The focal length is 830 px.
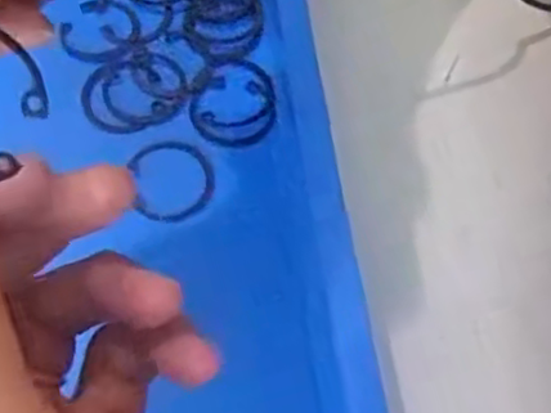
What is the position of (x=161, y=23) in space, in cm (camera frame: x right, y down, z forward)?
(-5.2, -8.4, 37.4)

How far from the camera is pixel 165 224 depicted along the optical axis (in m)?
0.331

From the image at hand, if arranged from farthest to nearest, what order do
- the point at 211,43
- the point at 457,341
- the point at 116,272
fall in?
the point at 211,43, the point at 457,341, the point at 116,272

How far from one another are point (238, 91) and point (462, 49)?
0.106 meters

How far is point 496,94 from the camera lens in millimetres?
374

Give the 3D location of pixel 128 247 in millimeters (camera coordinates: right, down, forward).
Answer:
(-57, 16, 325)

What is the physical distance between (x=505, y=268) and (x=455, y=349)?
3.9 centimetres

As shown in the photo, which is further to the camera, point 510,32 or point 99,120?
point 510,32

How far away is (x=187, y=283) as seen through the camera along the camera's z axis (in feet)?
1.062

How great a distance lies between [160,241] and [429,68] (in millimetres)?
143

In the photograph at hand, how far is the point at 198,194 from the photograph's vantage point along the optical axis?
1.106ft

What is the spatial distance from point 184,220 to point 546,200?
0.147 m

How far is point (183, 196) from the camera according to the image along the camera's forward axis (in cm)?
33.7

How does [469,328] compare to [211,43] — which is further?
[211,43]

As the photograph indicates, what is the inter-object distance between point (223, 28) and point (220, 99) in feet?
0.124

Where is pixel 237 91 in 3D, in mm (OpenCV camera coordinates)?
(-17, -50, 361)

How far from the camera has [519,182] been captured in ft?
1.158

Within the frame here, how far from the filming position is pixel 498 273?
1.081ft

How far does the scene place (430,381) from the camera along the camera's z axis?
1.022 feet

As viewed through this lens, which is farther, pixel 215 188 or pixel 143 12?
pixel 143 12

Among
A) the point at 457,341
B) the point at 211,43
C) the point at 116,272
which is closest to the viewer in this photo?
the point at 116,272

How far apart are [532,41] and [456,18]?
0.036 meters

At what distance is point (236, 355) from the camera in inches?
12.28
